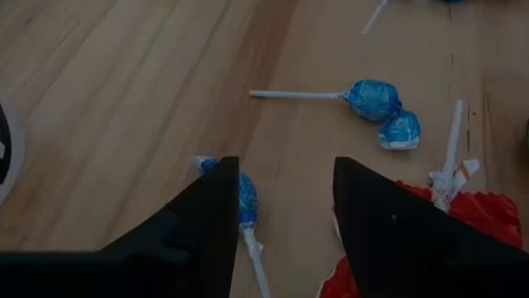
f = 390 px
Q: Should the TCP slide left or right to align with the small blue-wrapped lollipop at [371, 98]?
A: To grasp the small blue-wrapped lollipop at [371, 98], the jaws have to slide right.
Q: To get the tool pointing straight at the white stick at [255, 254], which way do I go and by how much? Report lengths in centimeters.
A: Aligning the claw with the white stick at [255, 254] in the tool frame takes 1.1 centimeters left and 5.4 centimeters down.
Q: Along the approach vector, what's the offset from the TCP to the small blue-wrapped lollipop at [371, 98]? Report lengths in centimeters.
A: In the pointing direction, the distance still to close between the jaws and the small blue-wrapped lollipop at [371, 98] is 7.9 centimeters.
Q: Along the direction of approach, how far does the white stick at [255, 254] lie ahead of the tips? Report lengths in centimeters.
A: The remaining forward travel before the fingers are even with the white stick at [255, 254] is 3.2 centimeters.
